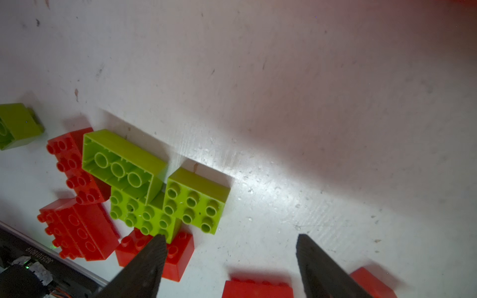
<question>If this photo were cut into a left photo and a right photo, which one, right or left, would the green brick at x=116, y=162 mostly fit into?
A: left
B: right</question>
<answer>A</answer>
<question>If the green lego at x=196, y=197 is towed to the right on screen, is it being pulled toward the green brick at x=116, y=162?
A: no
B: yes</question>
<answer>A</answer>
